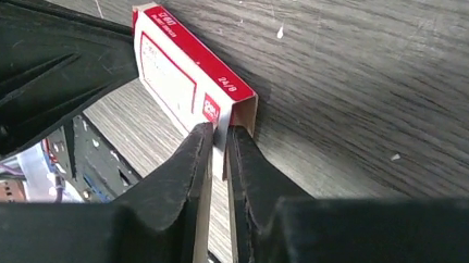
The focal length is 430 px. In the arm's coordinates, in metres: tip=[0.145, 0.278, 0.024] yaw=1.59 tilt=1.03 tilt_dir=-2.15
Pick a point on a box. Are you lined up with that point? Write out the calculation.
Box: at (192, 84)
Spot straight below the gripper: (219, 134)
Offset right in the picture ≈ -0.016 m
Offset up in the picture ≈ 0.014 m
Picture right, in the arm's axes = (cos(yaw), sin(yaw)) = (cos(1.59), sin(1.59)) = (-0.019, 1.000)
Picture up, in the arm's axes = (-sin(yaw), cos(yaw)) = (-1.000, -0.019)
Move = offset right * picture right + offset up * picture up = -0.016 * (-0.019, 1.000) + 0.014 * (-1.000, -0.019) = (-0.014, -0.016) m
New position = tip + move = (0.145, 0.278) + (-0.014, -0.016) = (0.131, 0.262) m
Distance to move = sqrt((-0.014)^2 + (-0.016)^2) = 0.021 m
Lined up (within 0.02 m)? 0.021 >= 0.02, so no
